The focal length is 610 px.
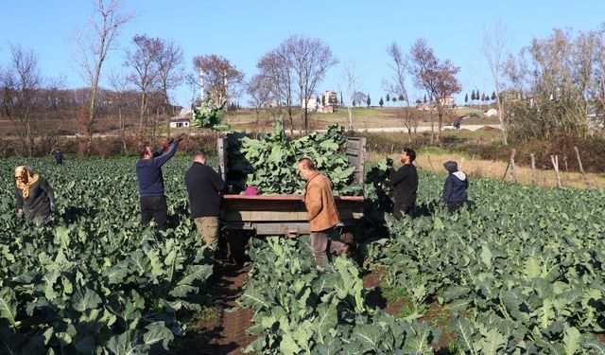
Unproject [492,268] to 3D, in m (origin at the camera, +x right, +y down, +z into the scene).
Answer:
(2.07, 0.99, 6.71)

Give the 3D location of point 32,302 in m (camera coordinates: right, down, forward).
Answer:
(-2.26, 1.04, 5.15)

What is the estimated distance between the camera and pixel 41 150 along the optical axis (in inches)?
1930

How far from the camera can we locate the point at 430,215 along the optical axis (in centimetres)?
1202

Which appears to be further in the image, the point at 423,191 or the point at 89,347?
the point at 423,191

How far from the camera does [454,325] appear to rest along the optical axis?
4855 millimetres

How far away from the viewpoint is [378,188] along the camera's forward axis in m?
11.1

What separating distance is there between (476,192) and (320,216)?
1095 centimetres

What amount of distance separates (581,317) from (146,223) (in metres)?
6.49

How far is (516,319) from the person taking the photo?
5.48 m

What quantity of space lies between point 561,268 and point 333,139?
178 inches

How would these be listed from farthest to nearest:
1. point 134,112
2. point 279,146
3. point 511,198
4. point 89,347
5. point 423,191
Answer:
point 134,112 → point 423,191 → point 511,198 → point 279,146 → point 89,347

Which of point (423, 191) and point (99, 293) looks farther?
point (423, 191)

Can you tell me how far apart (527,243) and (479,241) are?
25.5 inches

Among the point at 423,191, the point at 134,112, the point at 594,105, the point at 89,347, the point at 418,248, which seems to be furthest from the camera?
the point at 134,112

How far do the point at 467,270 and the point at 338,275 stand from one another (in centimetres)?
157

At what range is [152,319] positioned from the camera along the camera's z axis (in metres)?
6.26

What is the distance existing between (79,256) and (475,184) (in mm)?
17371

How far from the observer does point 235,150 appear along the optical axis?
10.3 metres

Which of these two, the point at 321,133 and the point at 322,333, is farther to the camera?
the point at 321,133

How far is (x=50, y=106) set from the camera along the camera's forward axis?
63750mm

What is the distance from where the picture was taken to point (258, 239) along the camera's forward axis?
953 cm

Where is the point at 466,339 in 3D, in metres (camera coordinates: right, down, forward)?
(1.25, 1.24, 4.70)
